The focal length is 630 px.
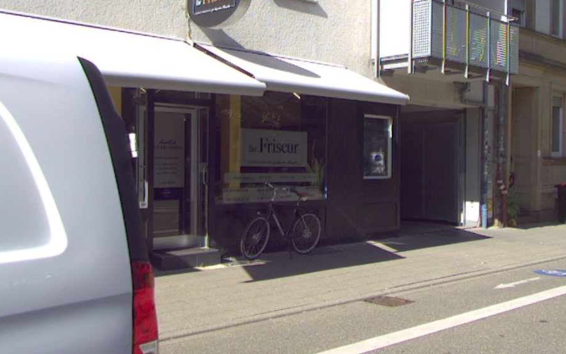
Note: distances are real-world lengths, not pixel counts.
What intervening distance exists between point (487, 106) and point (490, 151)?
1028mm

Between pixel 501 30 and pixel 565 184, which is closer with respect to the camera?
pixel 501 30

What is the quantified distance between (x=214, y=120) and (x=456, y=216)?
8115 mm

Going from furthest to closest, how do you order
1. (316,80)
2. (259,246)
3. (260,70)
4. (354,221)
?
1. (354,221)
2. (259,246)
3. (316,80)
4. (260,70)

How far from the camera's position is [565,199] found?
17.3m

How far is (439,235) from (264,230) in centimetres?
481

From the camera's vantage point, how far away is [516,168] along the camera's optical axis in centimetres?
1747

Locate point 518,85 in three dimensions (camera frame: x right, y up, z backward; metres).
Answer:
(6.37, 2.39, -17.43)

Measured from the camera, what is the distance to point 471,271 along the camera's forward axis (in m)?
9.66

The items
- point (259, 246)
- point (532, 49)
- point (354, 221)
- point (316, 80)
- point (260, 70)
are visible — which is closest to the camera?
point (260, 70)

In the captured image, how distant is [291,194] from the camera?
34.9 feet

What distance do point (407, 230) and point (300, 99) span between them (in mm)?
4100

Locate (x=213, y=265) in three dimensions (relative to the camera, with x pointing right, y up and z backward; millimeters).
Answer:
(-1009, -1223, -9084)

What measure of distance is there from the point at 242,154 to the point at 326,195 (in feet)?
6.76

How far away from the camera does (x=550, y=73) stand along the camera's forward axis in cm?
1739

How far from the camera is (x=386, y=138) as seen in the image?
12.8m

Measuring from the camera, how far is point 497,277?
9.34 meters

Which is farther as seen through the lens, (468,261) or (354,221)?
(354,221)

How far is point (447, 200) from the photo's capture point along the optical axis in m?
15.8

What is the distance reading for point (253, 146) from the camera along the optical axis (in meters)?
10.1

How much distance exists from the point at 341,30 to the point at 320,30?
575mm

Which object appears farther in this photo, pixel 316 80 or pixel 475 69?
pixel 475 69

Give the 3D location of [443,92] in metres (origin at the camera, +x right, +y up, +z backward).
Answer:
(3.51, 1.79, -13.98)
